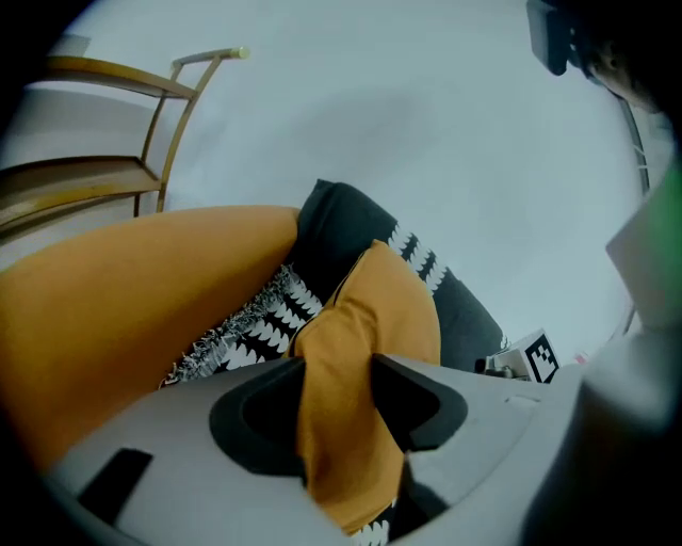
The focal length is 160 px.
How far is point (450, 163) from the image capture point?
1.111ft

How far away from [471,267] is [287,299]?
545 millimetres

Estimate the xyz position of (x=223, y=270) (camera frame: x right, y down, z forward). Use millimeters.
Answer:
(-129, -4, 153)

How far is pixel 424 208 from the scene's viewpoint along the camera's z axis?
15.47 inches

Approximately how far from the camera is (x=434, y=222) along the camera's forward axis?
40.3 cm

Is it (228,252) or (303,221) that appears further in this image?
(303,221)

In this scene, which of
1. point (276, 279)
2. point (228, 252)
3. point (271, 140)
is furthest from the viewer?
point (271, 140)

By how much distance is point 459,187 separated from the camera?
358 millimetres

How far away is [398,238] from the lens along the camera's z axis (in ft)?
1.208

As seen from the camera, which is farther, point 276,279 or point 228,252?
point 276,279

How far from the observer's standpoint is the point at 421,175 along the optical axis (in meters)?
0.363

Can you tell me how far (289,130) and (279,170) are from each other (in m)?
0.119

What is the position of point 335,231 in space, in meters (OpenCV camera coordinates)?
(-0.012, -0.092, 0.344)

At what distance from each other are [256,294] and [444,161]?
1.838ft

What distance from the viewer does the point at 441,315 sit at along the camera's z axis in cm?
37.6

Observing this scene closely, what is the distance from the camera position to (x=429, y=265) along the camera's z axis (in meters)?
0.384

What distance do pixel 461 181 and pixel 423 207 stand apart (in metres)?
0.143

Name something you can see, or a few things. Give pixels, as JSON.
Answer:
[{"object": "pillow", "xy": [368, 309]}]
